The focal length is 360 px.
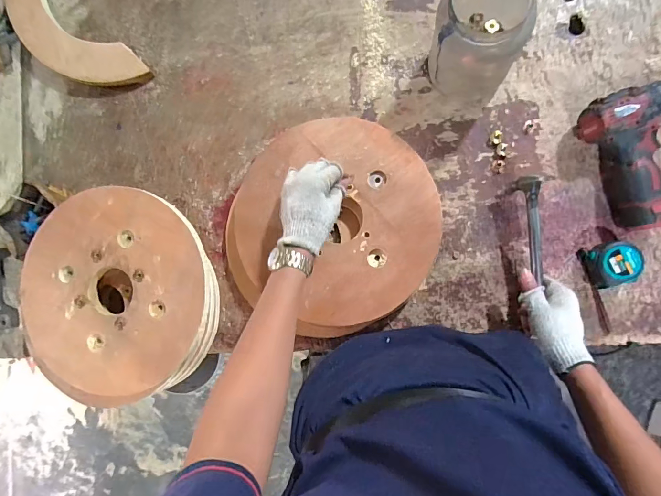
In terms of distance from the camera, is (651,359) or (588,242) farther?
(651,359)

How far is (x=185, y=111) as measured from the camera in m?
0.663

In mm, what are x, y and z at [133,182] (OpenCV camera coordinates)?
(-369, -123, 686)

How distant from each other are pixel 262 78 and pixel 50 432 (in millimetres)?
1724

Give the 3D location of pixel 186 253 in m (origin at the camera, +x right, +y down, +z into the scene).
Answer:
(-0.214, 0.007, 0.543)

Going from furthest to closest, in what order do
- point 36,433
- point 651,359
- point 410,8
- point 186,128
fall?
point 36,433, point 651,359, point 186,128, point 410,8

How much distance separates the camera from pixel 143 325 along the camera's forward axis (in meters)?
0.563

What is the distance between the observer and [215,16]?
658mm

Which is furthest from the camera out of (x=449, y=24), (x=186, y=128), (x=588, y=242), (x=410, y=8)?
(x=186, y=128)

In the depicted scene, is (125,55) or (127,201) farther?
(125,55)

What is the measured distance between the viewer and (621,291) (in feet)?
1.749

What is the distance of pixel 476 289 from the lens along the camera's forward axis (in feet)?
1.883

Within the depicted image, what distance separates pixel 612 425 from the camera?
1.303 ft

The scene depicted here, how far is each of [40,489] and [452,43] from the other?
2124 mm

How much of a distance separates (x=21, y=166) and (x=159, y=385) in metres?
0.530

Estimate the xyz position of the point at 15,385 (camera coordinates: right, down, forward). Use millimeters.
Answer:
(-1320, 576, 1526)

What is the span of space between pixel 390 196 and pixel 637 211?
33.5 centimetres

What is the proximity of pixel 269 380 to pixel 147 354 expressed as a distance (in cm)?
27.1

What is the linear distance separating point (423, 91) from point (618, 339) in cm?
47.6

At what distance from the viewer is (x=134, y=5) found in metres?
0.677

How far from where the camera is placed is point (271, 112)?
25.19 inches

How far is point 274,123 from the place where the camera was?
639 mm

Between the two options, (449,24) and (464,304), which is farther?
(464,304)
